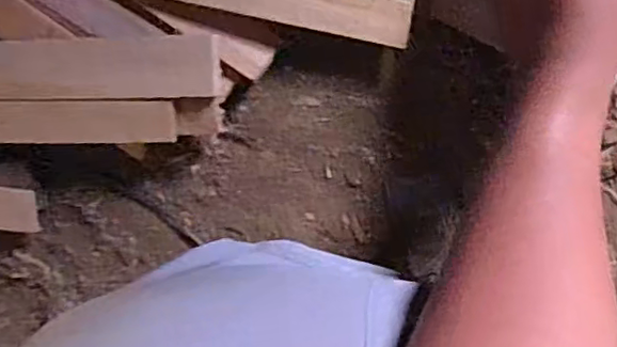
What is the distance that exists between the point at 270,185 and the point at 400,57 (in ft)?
0.425

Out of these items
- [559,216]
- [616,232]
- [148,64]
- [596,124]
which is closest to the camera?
[559,216]

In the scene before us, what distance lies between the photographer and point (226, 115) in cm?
45.7

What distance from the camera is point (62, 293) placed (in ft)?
1.762

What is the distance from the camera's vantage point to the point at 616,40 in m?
0.317

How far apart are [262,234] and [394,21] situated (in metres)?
0.177

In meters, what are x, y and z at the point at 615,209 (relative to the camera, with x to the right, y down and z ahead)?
(0.202, 0.025, 0.403)

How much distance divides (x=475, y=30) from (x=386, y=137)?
9.2 cm

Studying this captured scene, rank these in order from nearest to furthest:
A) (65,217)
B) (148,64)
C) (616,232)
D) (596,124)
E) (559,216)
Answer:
(559,216) < (596,124) < (616,232) < (148,64) < (65,217)

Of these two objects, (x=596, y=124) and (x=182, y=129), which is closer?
(x=596, y=124)

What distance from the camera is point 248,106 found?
455 millimetres

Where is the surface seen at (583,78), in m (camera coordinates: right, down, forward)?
(0.136, -0.047, 0.301)

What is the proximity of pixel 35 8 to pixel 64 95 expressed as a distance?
61mm

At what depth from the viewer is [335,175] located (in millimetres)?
449

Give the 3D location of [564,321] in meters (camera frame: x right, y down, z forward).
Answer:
(0.101, 0.059, 0.248)

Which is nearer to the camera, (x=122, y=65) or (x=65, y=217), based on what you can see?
(x=122, y=65)

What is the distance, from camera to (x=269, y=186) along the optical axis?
1.520 feet

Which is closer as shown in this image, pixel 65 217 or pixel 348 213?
pixel 348 213

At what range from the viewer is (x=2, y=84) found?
1.615 feet

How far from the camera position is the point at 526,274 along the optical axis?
257mm

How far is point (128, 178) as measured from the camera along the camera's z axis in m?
0.495

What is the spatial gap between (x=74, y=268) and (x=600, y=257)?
0.391m

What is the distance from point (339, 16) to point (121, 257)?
0.242 metres
